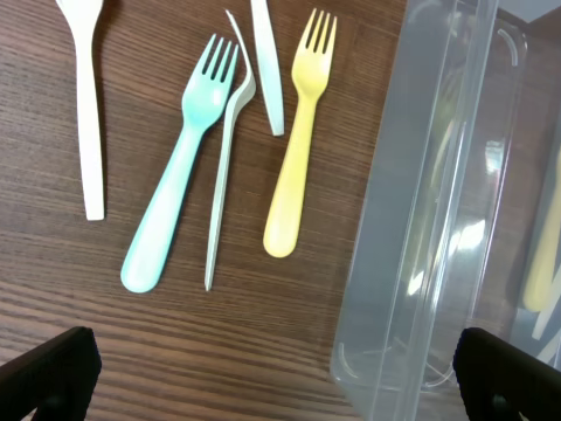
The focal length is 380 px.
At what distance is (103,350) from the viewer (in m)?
0.22

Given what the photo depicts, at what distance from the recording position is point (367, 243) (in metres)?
0.27

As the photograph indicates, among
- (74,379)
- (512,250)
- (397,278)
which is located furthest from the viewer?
(512,250)

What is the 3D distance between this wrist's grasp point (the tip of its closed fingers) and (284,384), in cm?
17.7

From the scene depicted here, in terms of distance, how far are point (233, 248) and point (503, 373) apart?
0.18 metres

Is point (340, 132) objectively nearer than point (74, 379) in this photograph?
No

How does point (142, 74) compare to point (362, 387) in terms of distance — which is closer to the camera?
point (142, 74)

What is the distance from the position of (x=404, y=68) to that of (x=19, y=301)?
0.947 ft

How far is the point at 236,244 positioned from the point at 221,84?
10.0 cm

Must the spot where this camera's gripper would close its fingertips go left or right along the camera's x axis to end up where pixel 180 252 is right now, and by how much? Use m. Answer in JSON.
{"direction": "left", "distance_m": 0.060}

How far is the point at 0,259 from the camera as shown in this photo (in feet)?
0.68

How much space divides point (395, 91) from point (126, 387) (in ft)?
0.86

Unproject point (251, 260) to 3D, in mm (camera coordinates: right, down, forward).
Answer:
(-18, 32, 245)

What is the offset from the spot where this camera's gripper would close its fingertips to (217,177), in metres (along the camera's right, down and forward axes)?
(-0.038, -0.055, 0.142)

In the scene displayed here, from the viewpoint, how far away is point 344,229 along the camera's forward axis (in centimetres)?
26.2

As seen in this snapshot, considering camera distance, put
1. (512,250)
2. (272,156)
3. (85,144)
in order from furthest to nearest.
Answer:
(512,250) → (272,156) → (85,144)

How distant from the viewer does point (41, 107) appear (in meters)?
0.21

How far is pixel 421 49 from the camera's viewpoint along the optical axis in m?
0.28

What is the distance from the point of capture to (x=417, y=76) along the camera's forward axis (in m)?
0.28

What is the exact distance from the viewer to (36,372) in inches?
2.83

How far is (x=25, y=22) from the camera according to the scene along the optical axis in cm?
20.9

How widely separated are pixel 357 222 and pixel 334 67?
4.24 inches

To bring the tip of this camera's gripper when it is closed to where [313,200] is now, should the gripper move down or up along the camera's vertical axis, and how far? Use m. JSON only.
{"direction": "up", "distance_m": 0.041}

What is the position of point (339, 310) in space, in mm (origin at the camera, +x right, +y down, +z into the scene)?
(41, 69, 262)

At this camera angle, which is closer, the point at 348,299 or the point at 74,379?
the point at 74,379

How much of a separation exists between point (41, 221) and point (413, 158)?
0.801 feet

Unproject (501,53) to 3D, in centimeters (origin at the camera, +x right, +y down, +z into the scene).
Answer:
(17.4, -12.4, 29.6)
